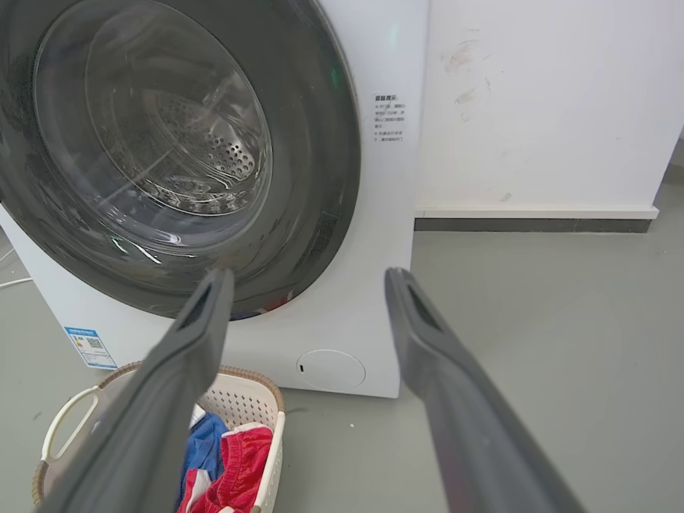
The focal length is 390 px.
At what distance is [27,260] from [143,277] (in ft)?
0.757

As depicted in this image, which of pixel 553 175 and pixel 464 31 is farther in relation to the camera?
pixel 553 175

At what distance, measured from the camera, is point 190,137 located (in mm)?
468

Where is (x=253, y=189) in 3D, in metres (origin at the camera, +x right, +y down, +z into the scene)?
(-0.118, -0.088, 0.498)

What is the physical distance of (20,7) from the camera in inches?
13.55

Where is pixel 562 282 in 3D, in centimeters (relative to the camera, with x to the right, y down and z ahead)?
(51.1, 6.0, 94.8)

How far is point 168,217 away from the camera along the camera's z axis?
21.48 inches

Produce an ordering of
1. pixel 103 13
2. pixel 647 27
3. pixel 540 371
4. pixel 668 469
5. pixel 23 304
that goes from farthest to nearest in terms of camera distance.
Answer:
1. pixel 23 304
2. pixel 647 27
3. pixel 540 371
4. pixel 668 469
5. pixel 103 13

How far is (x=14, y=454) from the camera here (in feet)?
1.991

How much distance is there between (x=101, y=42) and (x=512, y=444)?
0.518m

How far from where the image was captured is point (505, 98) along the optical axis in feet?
3.080

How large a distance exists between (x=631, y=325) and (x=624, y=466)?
0.333 meters

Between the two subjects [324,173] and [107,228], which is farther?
[107,228]

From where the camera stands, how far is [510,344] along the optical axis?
2.628 ft

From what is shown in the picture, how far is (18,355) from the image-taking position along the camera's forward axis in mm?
799

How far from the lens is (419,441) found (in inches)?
25.13

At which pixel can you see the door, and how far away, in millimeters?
[148,136], 475 millimeters

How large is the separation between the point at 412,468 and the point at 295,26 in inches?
23.95
